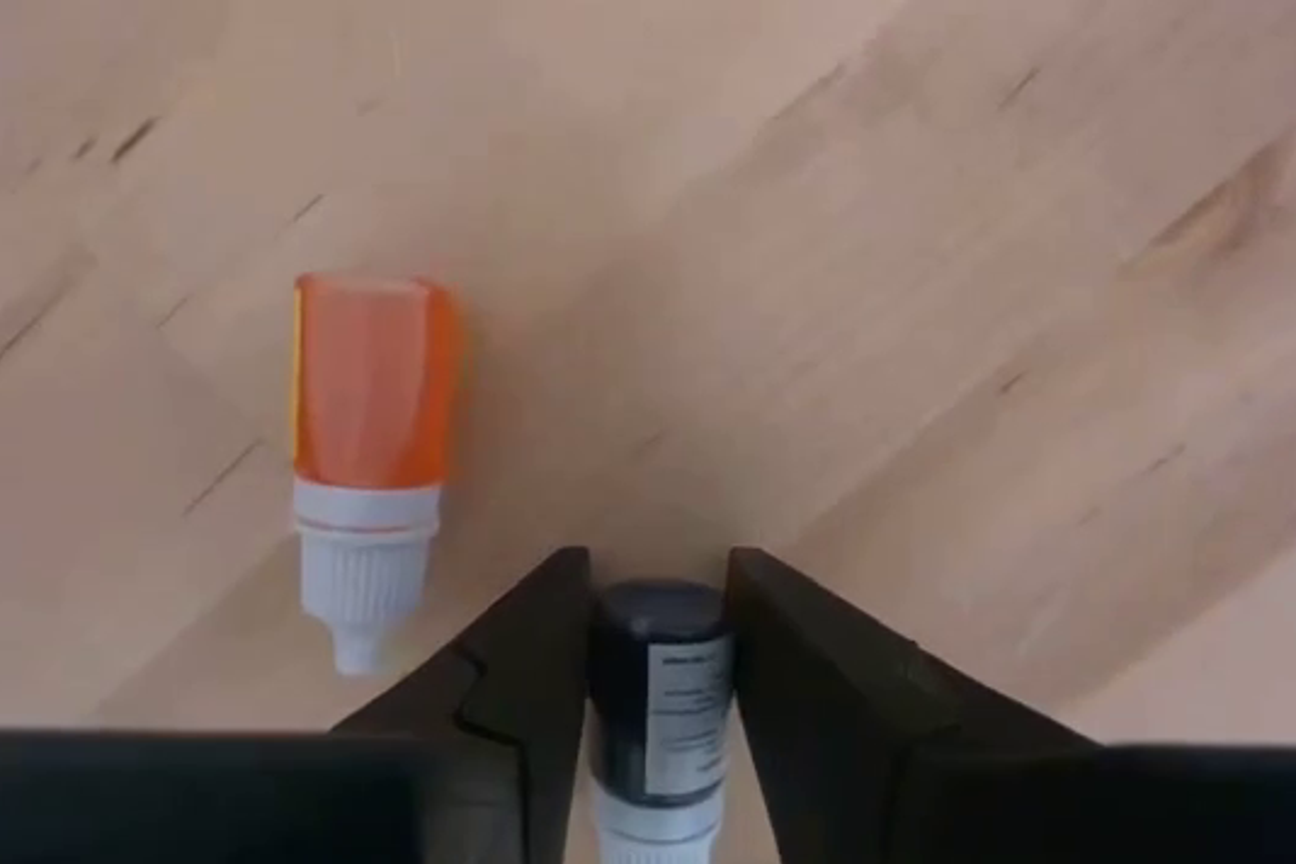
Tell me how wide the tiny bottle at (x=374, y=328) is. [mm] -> About 16 millimeters
